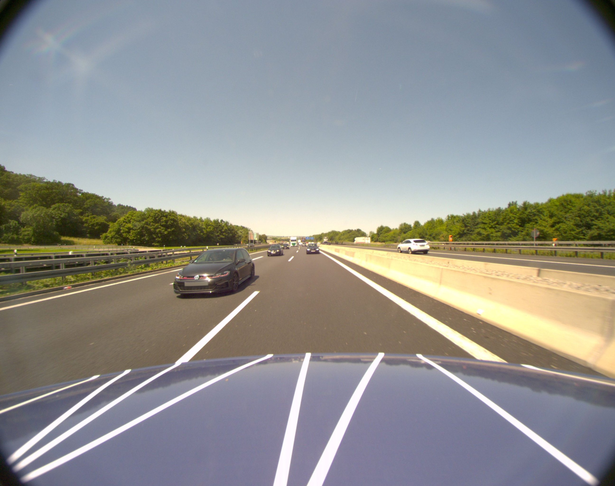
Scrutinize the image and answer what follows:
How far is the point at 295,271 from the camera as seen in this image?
12814mm

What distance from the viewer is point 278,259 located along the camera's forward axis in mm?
22289

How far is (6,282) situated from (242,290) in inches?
311

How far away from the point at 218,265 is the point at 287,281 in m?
2.91

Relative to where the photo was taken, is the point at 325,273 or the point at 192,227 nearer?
the point at 325,273

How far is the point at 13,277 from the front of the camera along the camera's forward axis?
28.0 ft

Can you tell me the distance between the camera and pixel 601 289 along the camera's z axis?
4.29 m

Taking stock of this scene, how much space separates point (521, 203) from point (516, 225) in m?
6.95

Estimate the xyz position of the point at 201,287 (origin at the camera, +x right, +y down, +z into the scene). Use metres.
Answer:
(-3.04, 1.21, 6.14)

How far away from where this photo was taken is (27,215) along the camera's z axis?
247ft

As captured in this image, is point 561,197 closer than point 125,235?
Yes

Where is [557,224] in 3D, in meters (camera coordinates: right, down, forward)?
(55.06, -4.56, 47.75)

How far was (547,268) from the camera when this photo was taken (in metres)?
11.4

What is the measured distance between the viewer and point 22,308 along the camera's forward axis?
6.34m

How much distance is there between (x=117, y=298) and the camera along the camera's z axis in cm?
722

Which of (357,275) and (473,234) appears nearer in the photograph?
(357,275)

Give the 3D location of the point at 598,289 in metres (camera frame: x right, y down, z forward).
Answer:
(5.81, 0.88, 4.34)

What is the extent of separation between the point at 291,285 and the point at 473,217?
260 ft

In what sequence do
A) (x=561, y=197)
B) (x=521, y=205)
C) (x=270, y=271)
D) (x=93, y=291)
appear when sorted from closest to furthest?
(x=93, y=291), (x=270, y=271), (x=561, y=197), (x=521, y=205)

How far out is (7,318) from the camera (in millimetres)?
5487

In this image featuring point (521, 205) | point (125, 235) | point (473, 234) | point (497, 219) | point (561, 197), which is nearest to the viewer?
point (561, 197)

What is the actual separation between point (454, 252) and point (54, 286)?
101 feet

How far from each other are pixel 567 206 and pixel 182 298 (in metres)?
74.1
